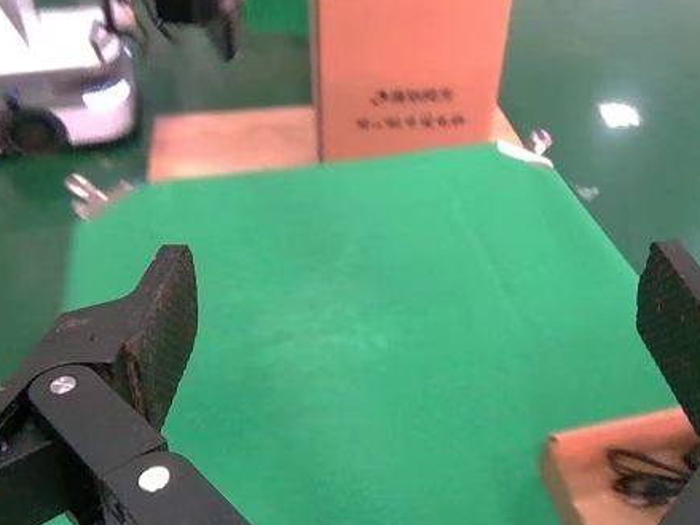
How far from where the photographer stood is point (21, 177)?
6.416 ft

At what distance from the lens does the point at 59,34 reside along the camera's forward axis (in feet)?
6.70

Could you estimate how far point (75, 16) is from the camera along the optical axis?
213.6cm

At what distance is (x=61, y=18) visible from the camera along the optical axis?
213.4 cm

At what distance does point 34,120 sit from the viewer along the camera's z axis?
78.00 inches
